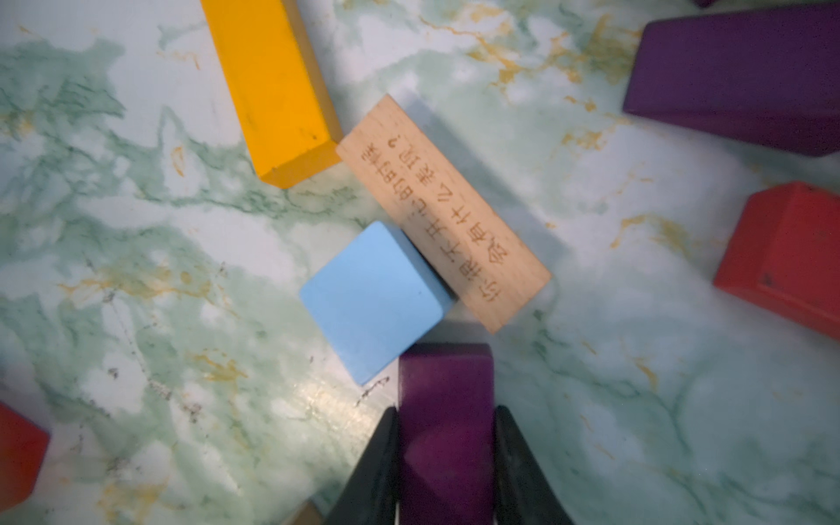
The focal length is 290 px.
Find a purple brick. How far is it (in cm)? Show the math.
Pixel: (444, 372)
Opposite edges: (400, 434), (492, 434)
Size in the image = 492 - 400 = 92 px
Actual size ≈ 2.6 cm
Depth = focal length × actual size / size in the image = 290 × 2.6 / 92 = 8.2 cm
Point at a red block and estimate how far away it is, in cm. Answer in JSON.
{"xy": [780, 267], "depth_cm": 8.0}
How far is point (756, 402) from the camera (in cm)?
9.2
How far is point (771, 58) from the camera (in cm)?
8.4
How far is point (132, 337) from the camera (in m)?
0.121
